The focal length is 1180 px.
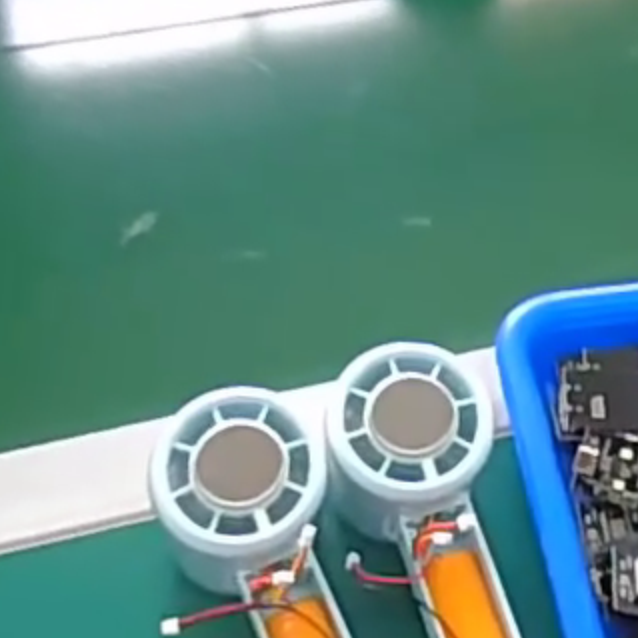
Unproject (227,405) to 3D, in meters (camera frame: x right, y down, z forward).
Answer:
(-0.031, 0.029, 0.412)

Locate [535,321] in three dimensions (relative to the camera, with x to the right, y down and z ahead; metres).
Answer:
(0.085, 0.001, 0.461)

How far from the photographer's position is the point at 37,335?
1.336 m

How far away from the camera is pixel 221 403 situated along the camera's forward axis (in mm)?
412

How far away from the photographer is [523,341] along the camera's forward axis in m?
0.457

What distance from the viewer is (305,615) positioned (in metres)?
0.401

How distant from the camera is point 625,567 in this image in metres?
0.396

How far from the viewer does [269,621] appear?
1.311 feet

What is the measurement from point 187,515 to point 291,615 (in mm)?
48

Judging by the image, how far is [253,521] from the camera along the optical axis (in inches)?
15.60

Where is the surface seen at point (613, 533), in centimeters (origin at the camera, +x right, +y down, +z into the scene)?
(10.7, 7.8, 42.5)

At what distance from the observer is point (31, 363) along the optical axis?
4.517 feet

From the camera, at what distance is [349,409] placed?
1.362ft
